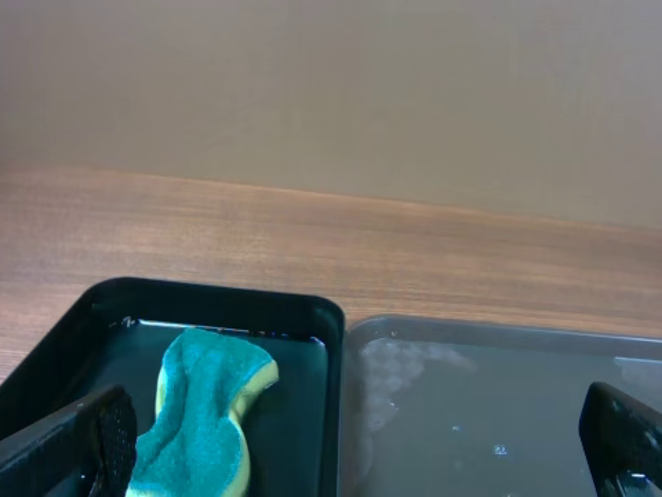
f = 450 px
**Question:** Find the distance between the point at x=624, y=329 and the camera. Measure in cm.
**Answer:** Around 41.0 centimeters.

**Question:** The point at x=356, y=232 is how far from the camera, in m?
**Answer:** Around 0.531 meters.

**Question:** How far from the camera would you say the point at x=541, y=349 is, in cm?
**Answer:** Around 37.1 centimeters.

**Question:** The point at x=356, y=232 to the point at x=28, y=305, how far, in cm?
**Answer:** Around 32.3 centimeters.

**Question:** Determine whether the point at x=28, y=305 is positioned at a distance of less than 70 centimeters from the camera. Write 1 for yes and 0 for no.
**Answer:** 1

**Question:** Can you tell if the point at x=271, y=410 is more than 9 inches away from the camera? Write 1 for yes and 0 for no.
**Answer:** 1

